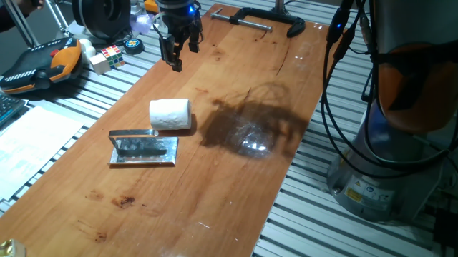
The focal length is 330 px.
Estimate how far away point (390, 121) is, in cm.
51.7
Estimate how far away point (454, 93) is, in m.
0.460
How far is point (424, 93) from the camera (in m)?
0.466
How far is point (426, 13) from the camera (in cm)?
43.3
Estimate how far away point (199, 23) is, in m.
0.813
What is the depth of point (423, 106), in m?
0.474
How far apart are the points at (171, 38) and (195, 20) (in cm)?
9.9
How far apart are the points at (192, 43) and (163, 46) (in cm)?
12.7
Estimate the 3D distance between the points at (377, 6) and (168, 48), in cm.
43.2
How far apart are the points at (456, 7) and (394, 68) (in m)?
0.103
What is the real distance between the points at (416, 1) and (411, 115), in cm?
15.9
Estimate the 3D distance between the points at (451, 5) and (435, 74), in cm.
9.0
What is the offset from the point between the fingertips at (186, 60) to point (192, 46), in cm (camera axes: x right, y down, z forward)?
1.5, -4.0, 1.5
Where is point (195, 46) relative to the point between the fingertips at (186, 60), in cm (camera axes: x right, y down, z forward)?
2.3, -3.9, 1.1
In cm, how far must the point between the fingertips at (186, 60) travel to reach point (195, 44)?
4.8
